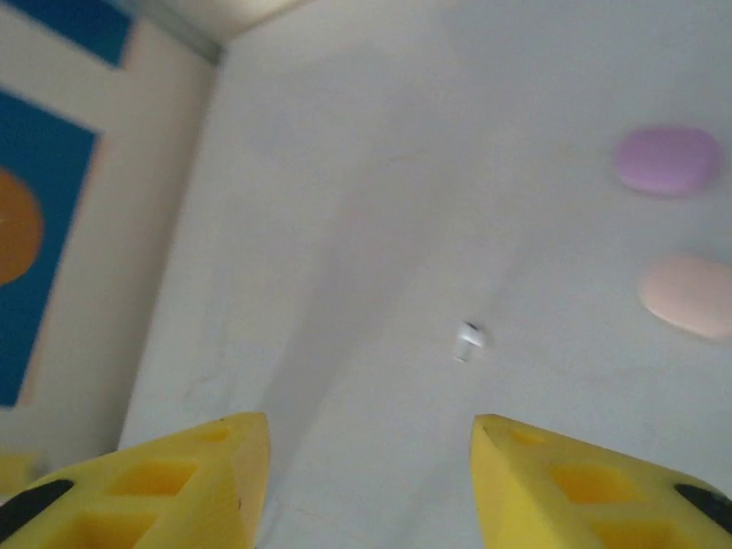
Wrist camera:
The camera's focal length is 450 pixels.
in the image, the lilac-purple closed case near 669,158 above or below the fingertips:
above
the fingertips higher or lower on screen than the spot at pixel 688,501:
higher
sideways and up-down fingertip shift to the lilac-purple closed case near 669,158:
right: 19.2 centimeters and up: 1.1 centimeters
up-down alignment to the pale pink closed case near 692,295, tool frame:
down: 5.5 centimeters
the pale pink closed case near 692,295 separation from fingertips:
25.3 centimeters
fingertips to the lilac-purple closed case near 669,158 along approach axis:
22.1 centimeters
